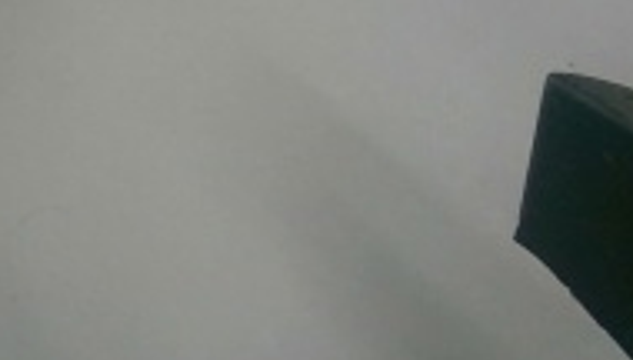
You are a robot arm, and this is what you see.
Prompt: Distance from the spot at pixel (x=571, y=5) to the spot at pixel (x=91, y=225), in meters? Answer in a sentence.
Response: The actual distance between the spot at pixel (x=91, y=225) and the spot at pixel (x=571, y=5) is close to 0.127 m.

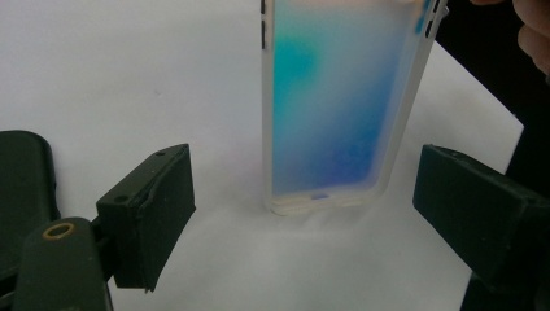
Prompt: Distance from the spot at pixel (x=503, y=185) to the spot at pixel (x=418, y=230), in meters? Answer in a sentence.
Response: The actual distance between the spot at pixel (x=418, y=230) and the spot at pixel (x=503, y=185) is close to 0.171 m.

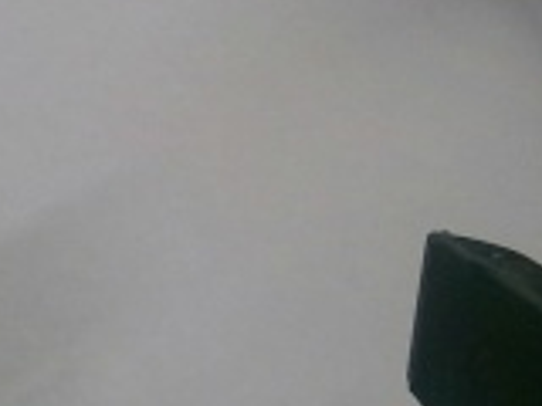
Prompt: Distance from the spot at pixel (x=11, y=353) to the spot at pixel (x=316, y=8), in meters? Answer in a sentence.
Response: The actual distance between the spot at pixel (x=316, y=8) and the spot at pixel (x=11, y=353) is close to 0.178 m.

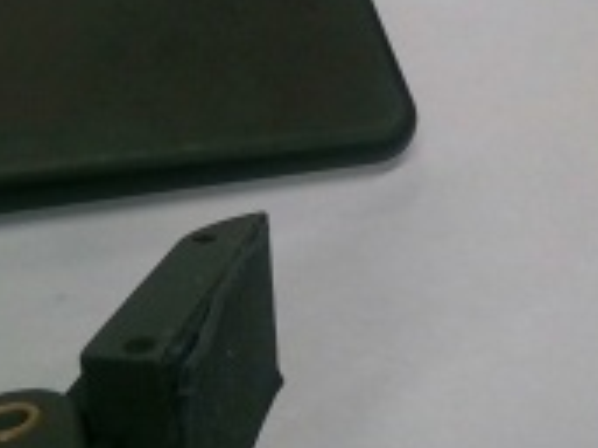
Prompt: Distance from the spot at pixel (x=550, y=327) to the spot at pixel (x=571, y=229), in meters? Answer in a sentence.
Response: The actual distance between the spot at pixel (x=571, y=229) and the spot at pixel (x=550, y=327) is close to 0.030 m.

